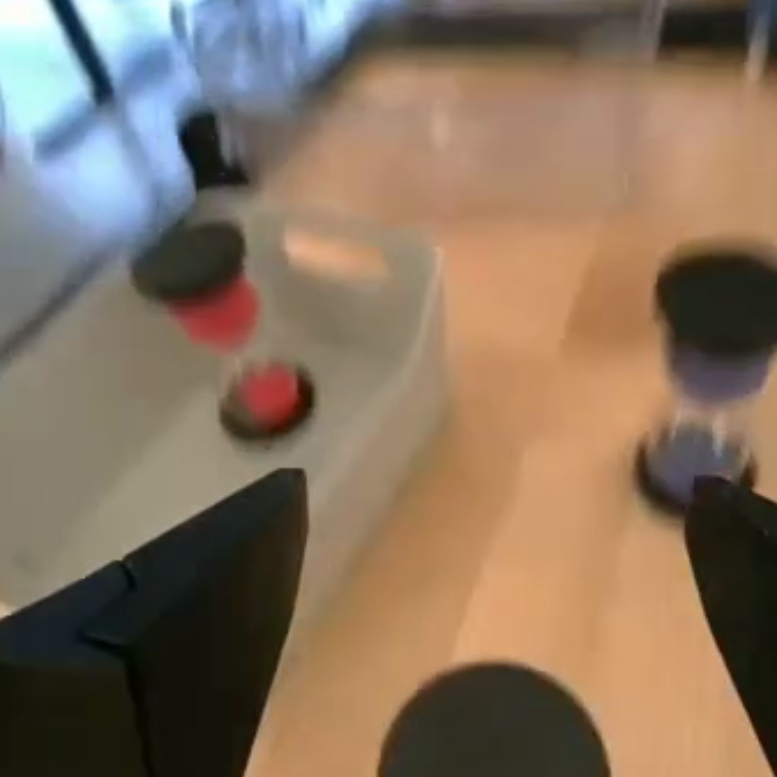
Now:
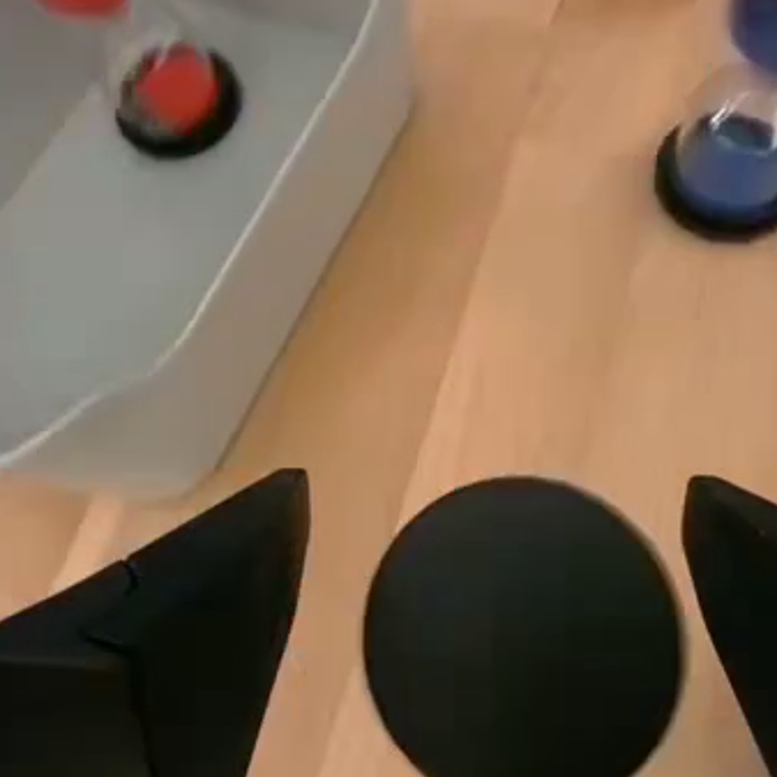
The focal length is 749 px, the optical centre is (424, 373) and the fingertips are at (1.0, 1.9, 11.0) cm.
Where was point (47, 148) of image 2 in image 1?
[162, 431]
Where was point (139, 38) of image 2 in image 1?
[246, 354]
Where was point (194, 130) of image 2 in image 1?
[279, 419]
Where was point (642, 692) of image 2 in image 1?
out of view
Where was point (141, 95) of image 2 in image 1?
[243, 393]
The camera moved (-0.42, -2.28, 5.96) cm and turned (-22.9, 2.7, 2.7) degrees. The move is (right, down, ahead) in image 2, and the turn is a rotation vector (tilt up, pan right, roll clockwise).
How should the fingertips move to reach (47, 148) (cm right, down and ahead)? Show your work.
Same point in image 1: (162, 431)
Lens distortion: small
Without the rotation = (162, 431) rotated by (22.9, -2.7, -2.7) degrees = (103, 136)
Disparity in x = 103 − 47 = 56 px
Pixels from centre = 103 − 424 = -321 px
Depth = (focal length × move right − pixels from centre × move ahead) / disparity = (749 × (-0.42) − (-321) × 5.96) / 56 = (-314.58 − (-1913.16)) / 56 = 1598.58 / 56 = 28.5 cm
Right of the camera ≈ -14.4 cm
Down from the camera ≈ -8.7 cm
From the fingertips = (right, down, depth) − fingertips = (-14.4, -8.7, 28.5) − (1.0, 1.9, 11.0) = (-15.4, -10.6, 17.5) cm
Between the fingers? no
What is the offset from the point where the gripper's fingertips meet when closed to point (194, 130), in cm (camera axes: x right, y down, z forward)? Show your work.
Same point in image 1: (279, 419)
Lens distortion: small
Without the rotation = (279, 419) rotated by (22.9, -2.7, -2.7) degrees = (227, 117)
Disparity in x = 227 − 194 = 33 px
Pixels from centre = 227 − 424 = -197 px
Depth = (focal length × move right − pixels from centre × move ahead) / disparity = (749 × (-0.42) − (-197) × 5.96) / 33 = (-314.58 − (-1174.12)) / 33 = 859.54 / 33 = 26.0 cm
Right of the camera = (x − centre x) × depth / focal length = (194 − 424) × 26.0 / 749 = -8.0 cm
Down from the camera = (y − centre y) × depth / focal length = (130 − 373) × 26.0 / 749 = -8.4 cm
From the fingertips = (right, down, depth) − fingertips = (-8.0, -8.4, 26.0) − (1.0, 1.9, 11.0) = (-9.0, -10.3, 15.0) cm
Between the fingers? no
